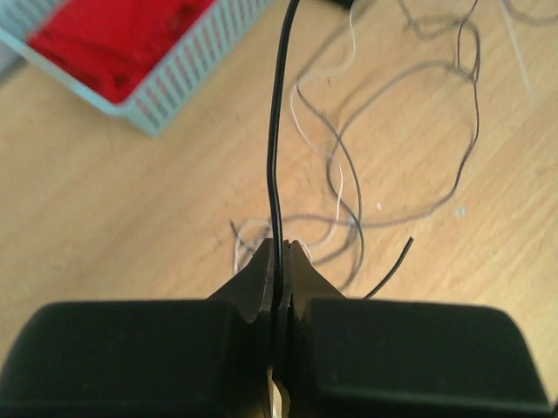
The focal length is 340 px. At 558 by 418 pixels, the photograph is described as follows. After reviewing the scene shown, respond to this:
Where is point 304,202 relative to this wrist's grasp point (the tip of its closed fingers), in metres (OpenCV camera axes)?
(0.034, -0.026, 0.224)

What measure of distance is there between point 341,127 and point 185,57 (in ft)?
0.609

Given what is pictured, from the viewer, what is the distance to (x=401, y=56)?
0.410 meters

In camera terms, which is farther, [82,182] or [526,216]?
[82,182]

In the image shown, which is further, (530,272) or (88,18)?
(88,18)

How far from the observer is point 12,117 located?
422 mm

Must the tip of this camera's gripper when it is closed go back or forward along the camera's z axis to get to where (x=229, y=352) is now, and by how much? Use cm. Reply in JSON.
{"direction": "back", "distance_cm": 10.9}

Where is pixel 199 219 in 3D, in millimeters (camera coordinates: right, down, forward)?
(-89, 10, 377)

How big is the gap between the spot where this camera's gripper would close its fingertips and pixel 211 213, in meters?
0.238

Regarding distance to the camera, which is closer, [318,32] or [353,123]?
[353,123]

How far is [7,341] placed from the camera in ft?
1.169

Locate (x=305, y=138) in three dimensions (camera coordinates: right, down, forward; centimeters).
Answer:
(3.0, -8.2, 39.1)

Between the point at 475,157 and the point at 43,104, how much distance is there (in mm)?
521

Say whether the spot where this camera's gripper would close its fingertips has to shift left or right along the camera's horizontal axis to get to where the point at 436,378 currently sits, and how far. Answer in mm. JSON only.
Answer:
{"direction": "right", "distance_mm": 20}

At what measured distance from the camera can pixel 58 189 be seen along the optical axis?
39.5cm

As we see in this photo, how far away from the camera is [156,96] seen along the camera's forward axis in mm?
356

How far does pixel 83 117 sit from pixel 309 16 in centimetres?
31.0

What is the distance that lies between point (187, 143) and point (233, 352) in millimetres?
384

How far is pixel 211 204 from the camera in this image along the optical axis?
0.380 meters

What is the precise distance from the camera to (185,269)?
14.33 inches

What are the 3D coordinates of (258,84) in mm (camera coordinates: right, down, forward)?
(-26, -152, 413)

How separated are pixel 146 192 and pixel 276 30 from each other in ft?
0.846

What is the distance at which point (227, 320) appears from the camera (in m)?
0.038

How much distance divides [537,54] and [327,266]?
35.3 centimetres

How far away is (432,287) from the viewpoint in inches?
13.53
